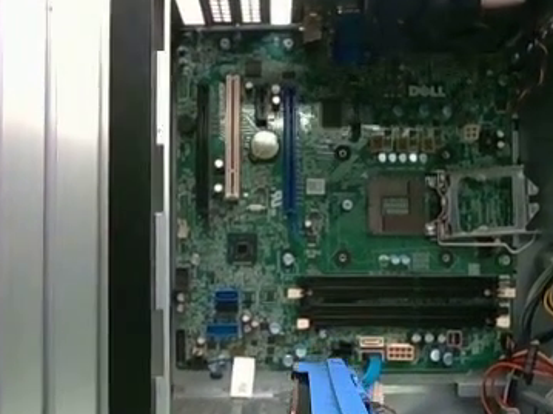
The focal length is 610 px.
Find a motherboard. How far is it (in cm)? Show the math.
Location: (351, 197)
Endpoints: (353, 65), (353, 362)
Apparent size = 362 - 65 = 297 px
Physical size ≈ 21.3 cm
Distance from the camera = focal length × physical size / apparent size = 610 × 21.3 / 297 = 43.7 cm
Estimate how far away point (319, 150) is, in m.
0.437
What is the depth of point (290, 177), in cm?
43.1
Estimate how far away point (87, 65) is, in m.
0.448
